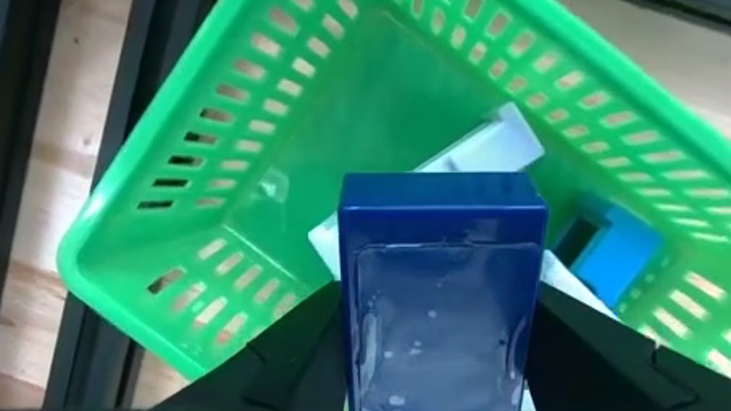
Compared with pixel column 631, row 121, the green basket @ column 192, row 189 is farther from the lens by 0.032 meters.
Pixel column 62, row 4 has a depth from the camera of 0.171 meters.
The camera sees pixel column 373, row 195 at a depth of 0.083 meters.
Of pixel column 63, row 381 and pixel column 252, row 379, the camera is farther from pixel column 63, row 381.
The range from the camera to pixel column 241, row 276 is 0.159 meters.
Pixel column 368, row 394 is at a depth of 0.092 meters.
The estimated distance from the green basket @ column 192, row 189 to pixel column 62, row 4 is 0.083 meters.
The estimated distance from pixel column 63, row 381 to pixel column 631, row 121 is 0.180 meters.
